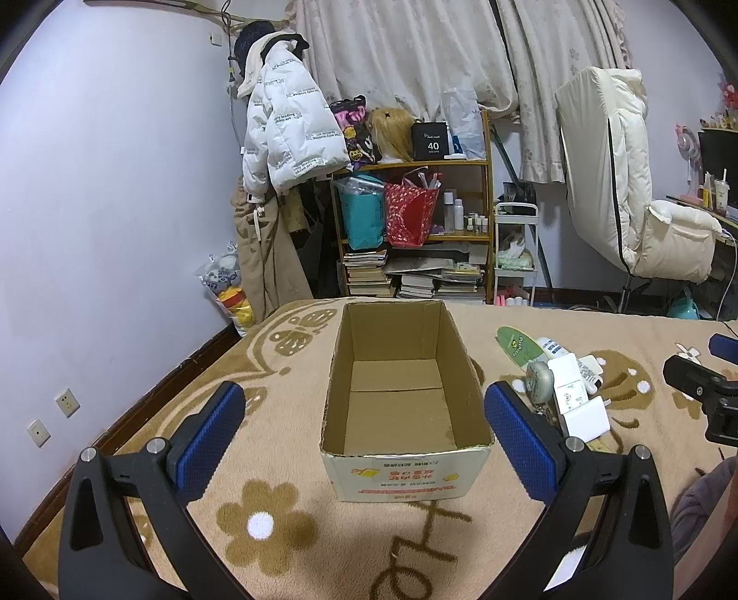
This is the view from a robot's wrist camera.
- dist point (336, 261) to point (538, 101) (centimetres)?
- about 127.6 centimetres
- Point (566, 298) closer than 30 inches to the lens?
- no
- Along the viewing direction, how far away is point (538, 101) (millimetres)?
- about 867 millimetres
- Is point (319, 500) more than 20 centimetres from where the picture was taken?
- yes
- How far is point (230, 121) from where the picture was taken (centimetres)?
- about 123.3 centimetres
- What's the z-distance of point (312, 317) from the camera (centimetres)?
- about 66.4 centimetres
